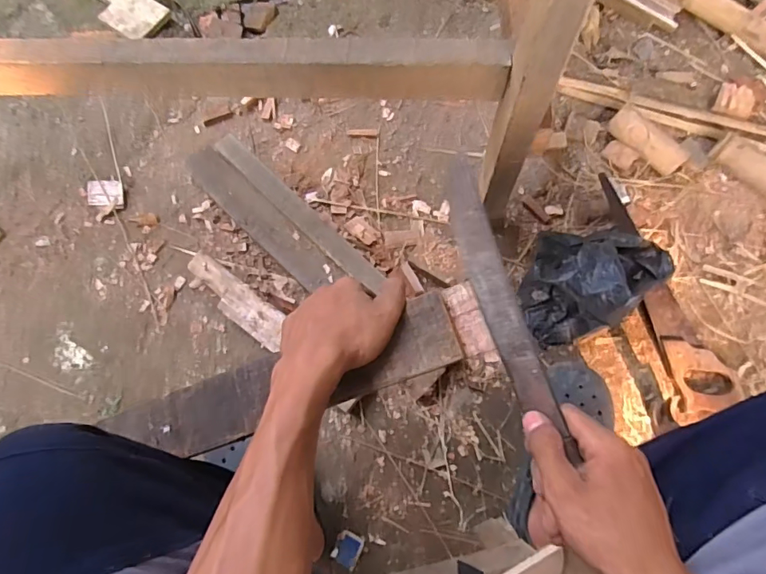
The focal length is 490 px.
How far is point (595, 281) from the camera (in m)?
0.670
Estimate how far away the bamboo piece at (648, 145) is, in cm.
84.5
